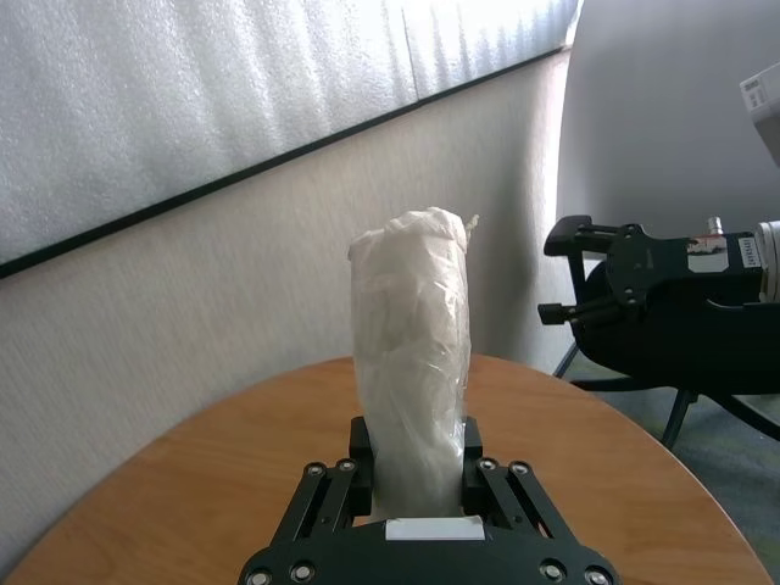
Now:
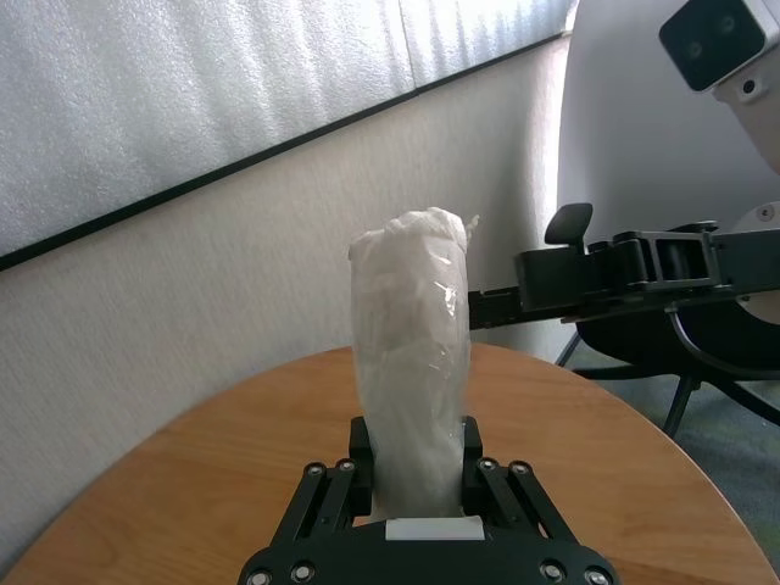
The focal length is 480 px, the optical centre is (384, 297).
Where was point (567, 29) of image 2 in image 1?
[567, 44]
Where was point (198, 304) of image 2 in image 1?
[199, 312]
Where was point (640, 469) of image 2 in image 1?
[642, 484]
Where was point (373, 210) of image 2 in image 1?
[374, 220]
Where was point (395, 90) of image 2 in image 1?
[398, 102]
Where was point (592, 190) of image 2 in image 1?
[592, 201]
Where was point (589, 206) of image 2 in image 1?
[588, 218]
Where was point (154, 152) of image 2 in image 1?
[158, 161]
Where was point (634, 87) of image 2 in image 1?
[633, 101]
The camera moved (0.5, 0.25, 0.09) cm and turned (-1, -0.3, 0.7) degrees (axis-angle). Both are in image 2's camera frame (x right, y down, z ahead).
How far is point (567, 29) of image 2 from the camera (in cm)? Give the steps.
In image 1: (567, 44)
Lens distortion: small
Corrected for the turn = (567, 44) rotated by (1, 0.3, -0.7) degrees = (568, 30)
Disparity in x = 568 − 567 = 1 px, too small to triangulate
Depth ≈ 123.0 cm
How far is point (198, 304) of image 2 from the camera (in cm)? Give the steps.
In image 1: (199, 312)
Lens distortion: small
Corrected for the turn = (199, 312) rotated by (1, 0.3, -0.7) degrees = (202, 306)
Disparity in x = 202 − 198 = 4 px, too small to triangulate
Depth ≈ 57.8 cm
